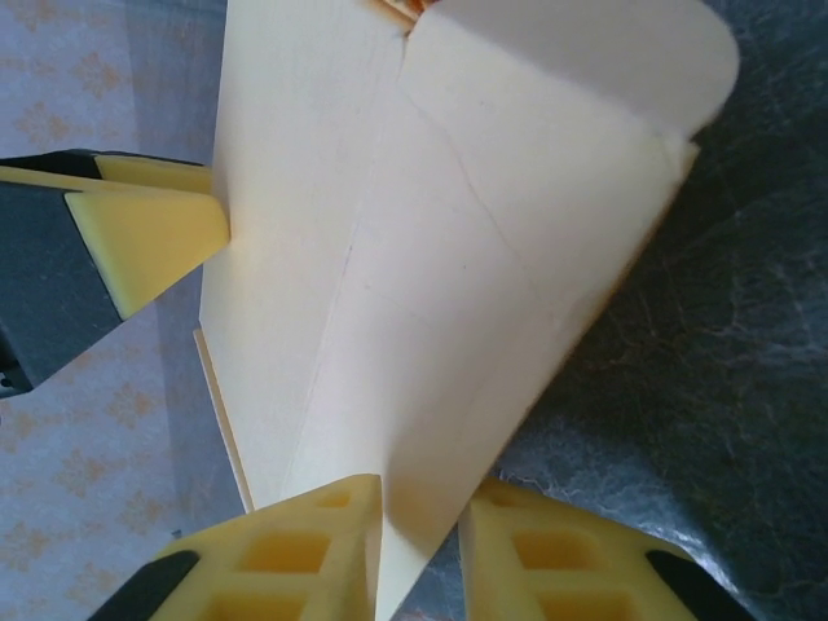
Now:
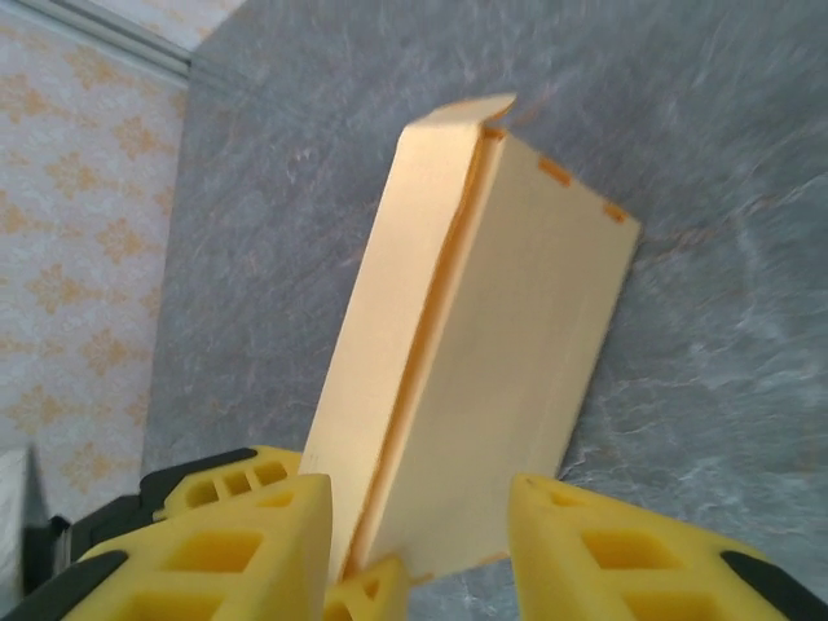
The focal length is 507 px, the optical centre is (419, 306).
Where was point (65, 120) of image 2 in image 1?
[17, 70]
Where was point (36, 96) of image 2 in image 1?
out of view
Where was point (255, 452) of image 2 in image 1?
moved
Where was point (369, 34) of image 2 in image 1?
out of view
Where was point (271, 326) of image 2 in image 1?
hidden
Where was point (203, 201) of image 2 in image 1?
[150, 121]
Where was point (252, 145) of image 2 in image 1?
[161, 41]
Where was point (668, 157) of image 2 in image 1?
out of view
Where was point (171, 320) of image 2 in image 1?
hidden
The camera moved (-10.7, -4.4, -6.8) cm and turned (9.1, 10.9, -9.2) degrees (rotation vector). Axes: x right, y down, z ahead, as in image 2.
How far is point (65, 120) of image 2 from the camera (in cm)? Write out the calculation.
Match in image 1: (17, 70)
Lens distortion: small
With the camera's turn undone = (17, 70) rotated by (-9.1, -10.9, 9.2) degrees = (-83, 56)
Shift in x = -83 − 65 = -148 px
Pixels from centre = -83 − 419 = -502 px
Depth = (focal length × move right − pixels from centre × move ahead) / shift = (507 × (-10.7) − (-502) × (-6.8)) / (-148) = (-5424.9 − 3413.6) / (-148) = -8838.5 / (-148) = 59.7 cm
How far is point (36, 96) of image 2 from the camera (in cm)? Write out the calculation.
Match in image 1: out of view, so can't triangulate
Depth by eye ≈ 58.7 cm
